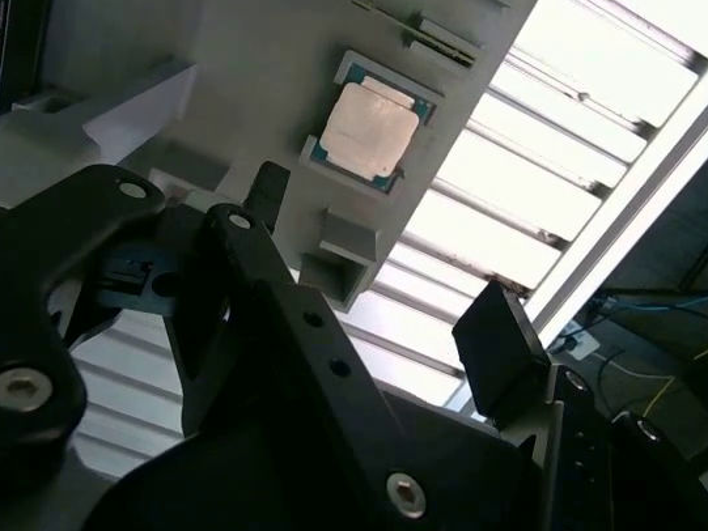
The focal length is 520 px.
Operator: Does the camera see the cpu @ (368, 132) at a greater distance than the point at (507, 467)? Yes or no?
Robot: Yes
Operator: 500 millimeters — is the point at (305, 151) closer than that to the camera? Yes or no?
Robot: Yes
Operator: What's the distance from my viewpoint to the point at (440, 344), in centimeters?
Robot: Around 36.6 centimeters.
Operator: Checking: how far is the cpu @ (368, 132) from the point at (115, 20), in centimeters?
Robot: It comes to 13.9 centimeters.
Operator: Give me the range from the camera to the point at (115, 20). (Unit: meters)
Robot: The point at (115, 20) sits about 0.259 meters away.
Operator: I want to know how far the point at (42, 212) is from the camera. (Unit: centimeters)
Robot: 8.3 centimeters.
